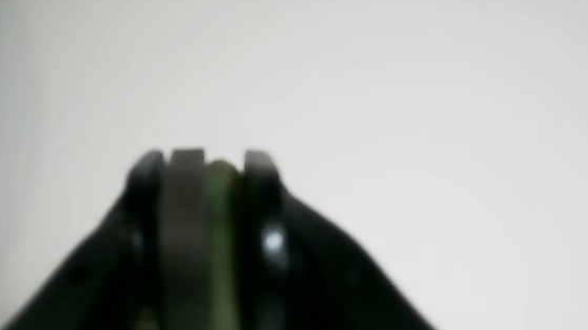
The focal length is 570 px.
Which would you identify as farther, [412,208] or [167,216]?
[412,208]

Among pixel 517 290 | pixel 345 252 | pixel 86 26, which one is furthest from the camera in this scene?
pixel 86 26

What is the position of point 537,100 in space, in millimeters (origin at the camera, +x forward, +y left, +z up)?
(553, -214, 55)

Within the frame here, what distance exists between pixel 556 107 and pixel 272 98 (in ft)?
0.892

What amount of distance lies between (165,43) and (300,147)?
0.221 metres

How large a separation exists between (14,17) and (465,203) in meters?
0.652

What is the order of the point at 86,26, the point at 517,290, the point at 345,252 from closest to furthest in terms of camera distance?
the point at 345,252
the point at 517,290
the point at 86,26

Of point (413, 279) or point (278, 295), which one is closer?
point (278, 295)

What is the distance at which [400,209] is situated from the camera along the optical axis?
0.579m

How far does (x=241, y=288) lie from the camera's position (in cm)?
9.8

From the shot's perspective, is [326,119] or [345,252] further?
[326,119]

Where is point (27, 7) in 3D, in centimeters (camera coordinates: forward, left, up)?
(78.6, 37.3, 22.1)

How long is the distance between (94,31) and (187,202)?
713 millimetres

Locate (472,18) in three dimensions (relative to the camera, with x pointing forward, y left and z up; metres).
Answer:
(0.581, -0.164, 0.136)

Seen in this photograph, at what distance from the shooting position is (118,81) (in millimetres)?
718

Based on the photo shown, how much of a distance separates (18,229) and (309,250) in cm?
76.7

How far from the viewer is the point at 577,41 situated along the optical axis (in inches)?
21.56

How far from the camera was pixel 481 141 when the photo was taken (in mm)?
564

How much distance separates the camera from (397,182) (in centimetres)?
58.5

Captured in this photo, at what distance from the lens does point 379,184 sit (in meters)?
0.590

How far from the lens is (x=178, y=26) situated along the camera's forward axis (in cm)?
69.6

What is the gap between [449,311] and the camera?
0.549 meters
